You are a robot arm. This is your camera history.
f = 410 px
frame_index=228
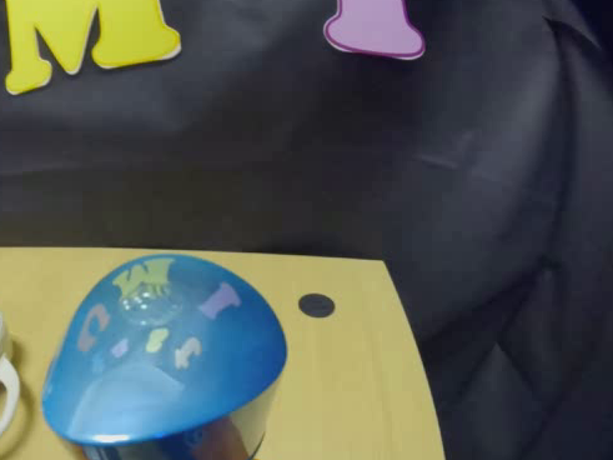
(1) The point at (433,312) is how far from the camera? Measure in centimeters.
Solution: 81.9 cm
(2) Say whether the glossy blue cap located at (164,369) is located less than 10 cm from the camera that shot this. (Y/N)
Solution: Y
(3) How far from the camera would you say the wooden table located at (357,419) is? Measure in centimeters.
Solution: 39.7 cm
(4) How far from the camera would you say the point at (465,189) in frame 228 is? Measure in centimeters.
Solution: 70.0 cm
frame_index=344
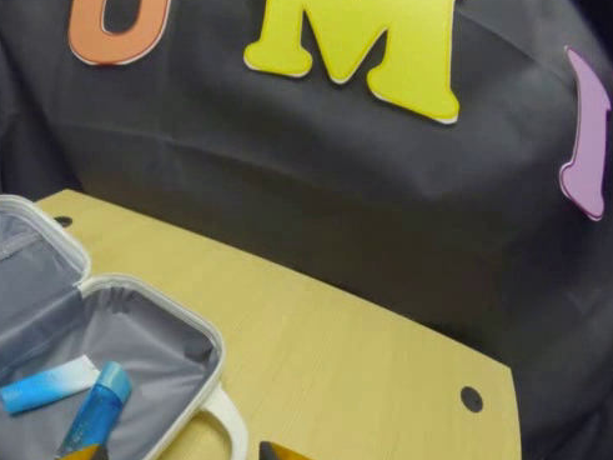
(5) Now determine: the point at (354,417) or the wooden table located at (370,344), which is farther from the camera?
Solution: the wooden table located at (370,344)
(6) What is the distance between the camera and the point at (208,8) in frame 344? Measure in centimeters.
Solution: 58.1 cm
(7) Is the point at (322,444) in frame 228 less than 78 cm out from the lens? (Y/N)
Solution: Y
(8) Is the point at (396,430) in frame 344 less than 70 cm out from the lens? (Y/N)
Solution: Y
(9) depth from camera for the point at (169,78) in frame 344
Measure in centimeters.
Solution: 63.0 cm
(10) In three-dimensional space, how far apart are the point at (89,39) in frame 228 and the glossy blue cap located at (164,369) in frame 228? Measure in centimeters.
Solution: 68.7 cm
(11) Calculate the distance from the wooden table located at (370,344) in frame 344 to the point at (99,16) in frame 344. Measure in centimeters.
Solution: 72.8 cm
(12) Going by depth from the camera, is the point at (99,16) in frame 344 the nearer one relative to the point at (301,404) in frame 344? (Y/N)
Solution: N
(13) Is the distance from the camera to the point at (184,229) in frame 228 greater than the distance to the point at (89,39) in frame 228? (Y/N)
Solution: Y
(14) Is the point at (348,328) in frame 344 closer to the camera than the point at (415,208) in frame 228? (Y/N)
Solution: Y
